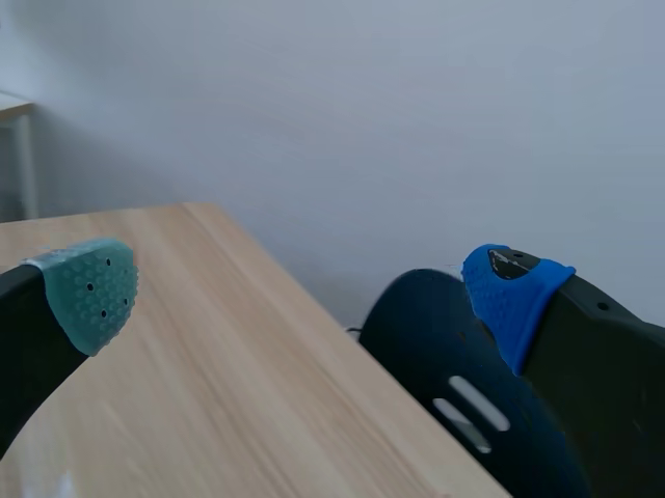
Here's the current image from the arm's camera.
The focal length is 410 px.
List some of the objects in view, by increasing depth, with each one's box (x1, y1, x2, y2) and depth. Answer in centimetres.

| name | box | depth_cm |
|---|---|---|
| dark blue chair | [360, 270, 590, 498] | 66.8 |
| white table | [0, 93, 38, 219] | 105.4 |

